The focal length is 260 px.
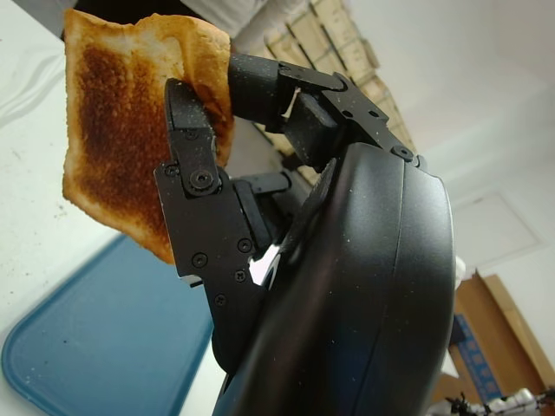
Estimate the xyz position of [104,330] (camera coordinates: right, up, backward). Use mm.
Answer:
(-161, -123, -253)

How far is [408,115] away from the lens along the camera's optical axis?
9.906ft

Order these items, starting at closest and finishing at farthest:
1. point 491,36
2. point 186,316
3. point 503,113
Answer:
point 186,316, point 491,36, point 503,113

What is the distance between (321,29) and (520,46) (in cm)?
197.9

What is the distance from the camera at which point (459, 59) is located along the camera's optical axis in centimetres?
260.6

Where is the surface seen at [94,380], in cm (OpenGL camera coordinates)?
(-15.6, -15.5, -22.7)

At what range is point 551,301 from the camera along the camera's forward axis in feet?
8.514

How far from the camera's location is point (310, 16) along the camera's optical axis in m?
2.337

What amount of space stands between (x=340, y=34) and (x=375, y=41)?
453 millimetres

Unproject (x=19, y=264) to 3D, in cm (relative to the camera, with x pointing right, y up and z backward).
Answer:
(-22.0, -5.3, -22.5)

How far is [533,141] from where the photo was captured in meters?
3.032

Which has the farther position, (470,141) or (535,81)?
(470,141)

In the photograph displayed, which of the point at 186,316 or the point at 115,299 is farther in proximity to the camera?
the point at 186,316

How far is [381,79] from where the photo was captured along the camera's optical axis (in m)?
2.785

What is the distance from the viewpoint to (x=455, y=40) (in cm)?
250.7

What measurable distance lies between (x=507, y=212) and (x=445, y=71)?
6.348ft

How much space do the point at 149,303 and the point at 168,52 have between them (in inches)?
11.10

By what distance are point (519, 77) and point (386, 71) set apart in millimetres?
1367

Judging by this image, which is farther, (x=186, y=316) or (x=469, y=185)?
(x=469, y=185)

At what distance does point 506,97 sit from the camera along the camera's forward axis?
9.093 ft

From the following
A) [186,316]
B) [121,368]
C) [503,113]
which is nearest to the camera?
[121,368]

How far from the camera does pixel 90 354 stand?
0.769 feet

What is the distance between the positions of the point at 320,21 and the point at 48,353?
2861 millimetres
